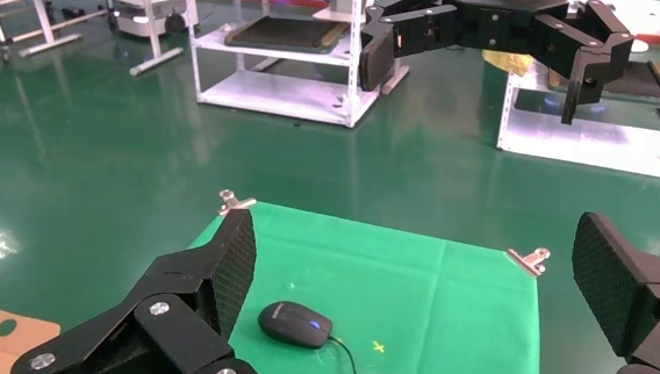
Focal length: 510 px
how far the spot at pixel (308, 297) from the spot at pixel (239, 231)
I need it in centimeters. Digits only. 64.5
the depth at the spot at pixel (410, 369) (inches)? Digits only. 26.0
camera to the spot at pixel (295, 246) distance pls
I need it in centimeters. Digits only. 87.6
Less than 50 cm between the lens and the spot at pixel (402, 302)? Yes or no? no
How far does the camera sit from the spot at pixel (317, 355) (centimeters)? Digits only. 68.3
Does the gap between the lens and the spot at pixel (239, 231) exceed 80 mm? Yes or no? yes
